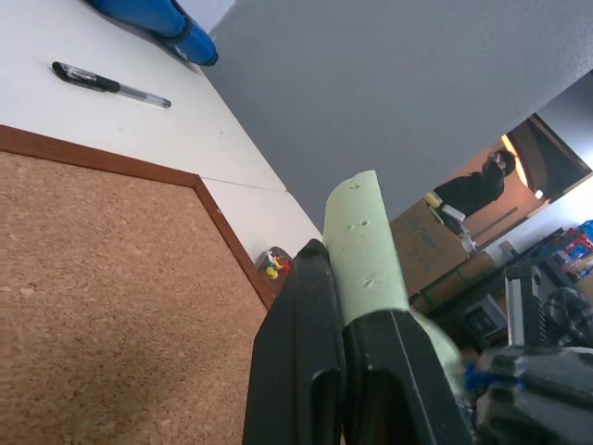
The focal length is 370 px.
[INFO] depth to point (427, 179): 759 millimeters
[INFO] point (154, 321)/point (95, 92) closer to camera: point (154, 321)
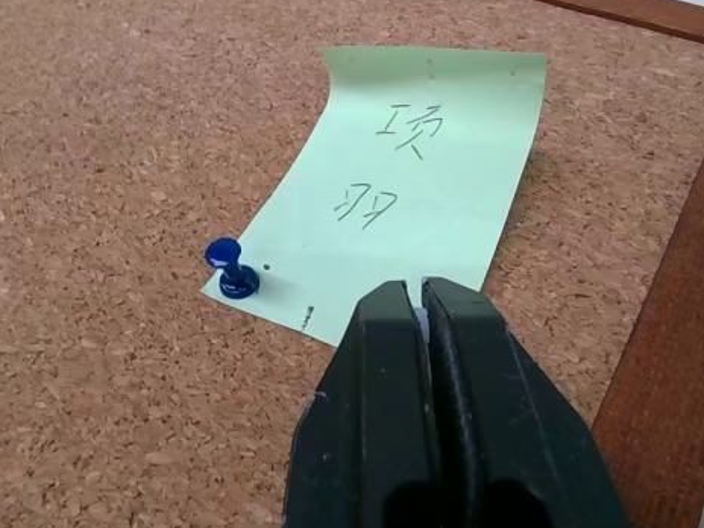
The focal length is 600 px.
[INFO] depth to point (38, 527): 94 millimeters
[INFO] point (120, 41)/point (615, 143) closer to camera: point (615, 143)
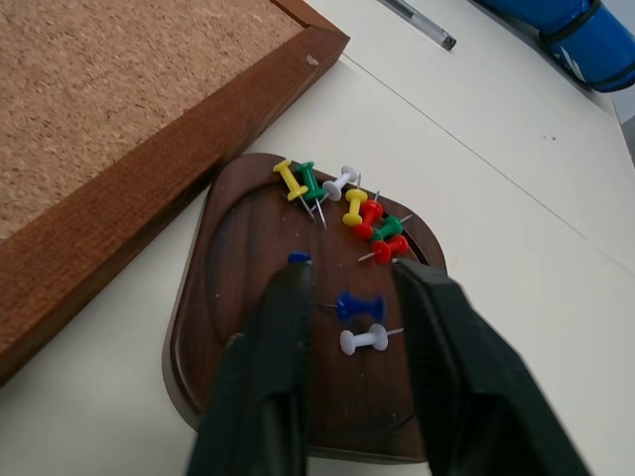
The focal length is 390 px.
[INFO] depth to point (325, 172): 168 millimeters
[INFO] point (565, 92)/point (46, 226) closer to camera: point (46, 226)
